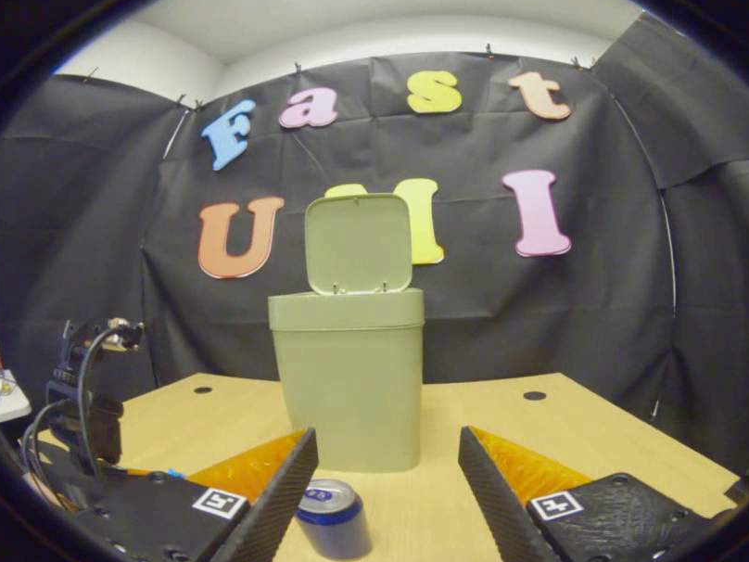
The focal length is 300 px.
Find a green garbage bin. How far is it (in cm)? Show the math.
Pixel: (349, 389)
Opposite edges: (274, 338), (422, 329)
Apparent span = √((422 − 274)² + (338 − 329)²) = 148 px
Real span ≈ 18.1 cm
Depth = focal length × real span ÷ apparent span = 300 × 18.1 ÷ 148 = 36.7 cm
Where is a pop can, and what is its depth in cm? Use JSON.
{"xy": [333, 517], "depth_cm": 17.2}
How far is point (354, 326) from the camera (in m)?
0.337
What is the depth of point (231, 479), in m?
0.083
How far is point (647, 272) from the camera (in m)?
0.655
